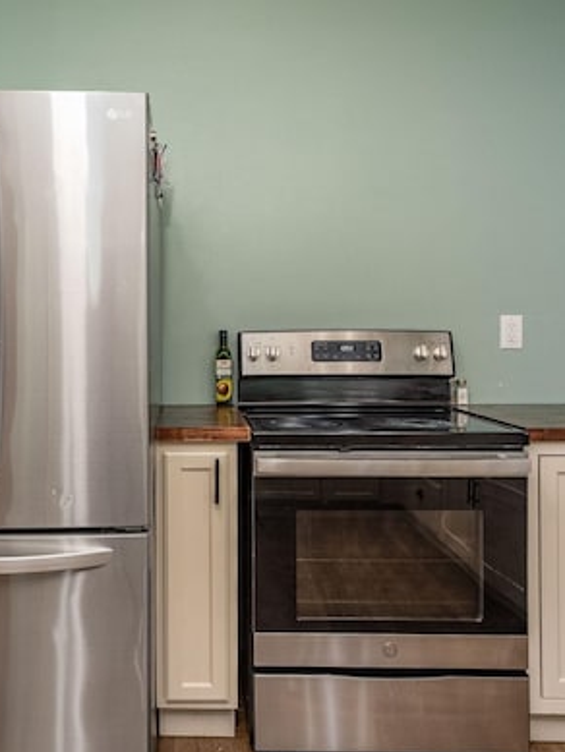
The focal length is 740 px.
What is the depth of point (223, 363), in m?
2.59
